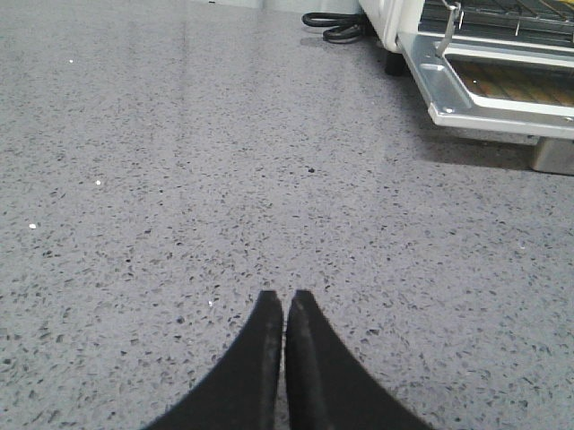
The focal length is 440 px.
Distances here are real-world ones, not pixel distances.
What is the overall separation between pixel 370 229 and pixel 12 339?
154mm

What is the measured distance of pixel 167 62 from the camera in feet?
1.29

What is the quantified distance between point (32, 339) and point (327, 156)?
0.18m

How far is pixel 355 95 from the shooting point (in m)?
0.37

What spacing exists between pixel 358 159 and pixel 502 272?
109 millimetres

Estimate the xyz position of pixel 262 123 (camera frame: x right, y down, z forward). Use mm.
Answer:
(-18, -52, 309)

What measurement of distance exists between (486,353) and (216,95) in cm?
25.8

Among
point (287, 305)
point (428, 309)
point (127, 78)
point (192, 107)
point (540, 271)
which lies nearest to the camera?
point (287, 305)

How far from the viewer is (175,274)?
0.18 metres

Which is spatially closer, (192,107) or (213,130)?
(213,130)

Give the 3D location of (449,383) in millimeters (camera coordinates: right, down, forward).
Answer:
(56, 64, 153)

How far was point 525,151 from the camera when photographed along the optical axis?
12.11 inches

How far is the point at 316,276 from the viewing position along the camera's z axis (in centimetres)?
18.9

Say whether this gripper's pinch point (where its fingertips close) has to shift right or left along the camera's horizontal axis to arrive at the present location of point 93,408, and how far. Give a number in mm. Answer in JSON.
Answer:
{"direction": "left", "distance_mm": 58}

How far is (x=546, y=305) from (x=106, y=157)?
9.12 inches

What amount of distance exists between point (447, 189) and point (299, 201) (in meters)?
0.09

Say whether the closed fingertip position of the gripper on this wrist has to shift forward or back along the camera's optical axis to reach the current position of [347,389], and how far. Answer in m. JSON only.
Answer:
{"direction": "back", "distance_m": 0.046}

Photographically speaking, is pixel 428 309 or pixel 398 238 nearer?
pixel 428 309

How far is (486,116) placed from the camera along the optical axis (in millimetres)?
261

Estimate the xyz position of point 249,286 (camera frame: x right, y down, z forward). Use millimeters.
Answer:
(-16, 37, 181)

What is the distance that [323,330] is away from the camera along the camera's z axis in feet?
0.30

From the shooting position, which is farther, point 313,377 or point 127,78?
point 127,78

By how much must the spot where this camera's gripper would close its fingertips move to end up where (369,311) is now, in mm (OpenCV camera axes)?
(33, 12, 60)

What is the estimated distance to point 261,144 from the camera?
0.28 meters

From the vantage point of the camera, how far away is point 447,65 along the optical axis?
1.085 ft

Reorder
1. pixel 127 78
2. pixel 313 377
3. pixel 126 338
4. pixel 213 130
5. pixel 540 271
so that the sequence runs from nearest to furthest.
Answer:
pixel 313 377 → pixel 126 338 → pixel 540 271 → pixel 213 130 → pixel 127 78

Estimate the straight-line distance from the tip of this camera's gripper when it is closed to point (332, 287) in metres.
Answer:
0.07
